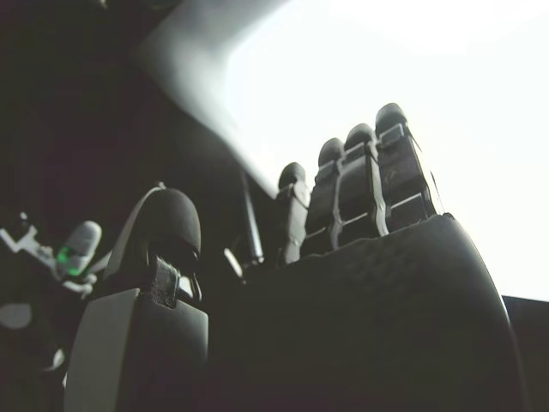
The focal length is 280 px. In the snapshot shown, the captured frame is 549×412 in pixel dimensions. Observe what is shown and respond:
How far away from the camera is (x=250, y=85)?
513mm

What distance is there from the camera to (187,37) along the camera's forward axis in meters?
0.493

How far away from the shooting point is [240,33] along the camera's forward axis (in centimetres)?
44.9

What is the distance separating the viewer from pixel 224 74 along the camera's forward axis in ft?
1.701
